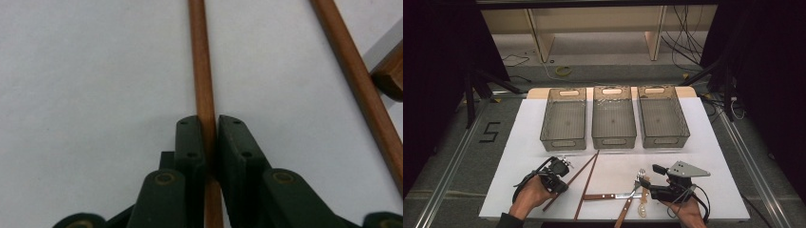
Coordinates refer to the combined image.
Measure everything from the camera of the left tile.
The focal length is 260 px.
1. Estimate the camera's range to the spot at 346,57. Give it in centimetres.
Roughly 11.0 centimetres.
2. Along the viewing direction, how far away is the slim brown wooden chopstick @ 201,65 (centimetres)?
Approximately 10.5 centimetres.
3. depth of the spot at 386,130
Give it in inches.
I'd estimate 4.3 inches.
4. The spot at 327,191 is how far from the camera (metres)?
It's about 0.113 metres away.
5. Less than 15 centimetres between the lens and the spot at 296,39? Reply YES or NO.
YES
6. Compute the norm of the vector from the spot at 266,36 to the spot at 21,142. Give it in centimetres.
~11.0 centimetres
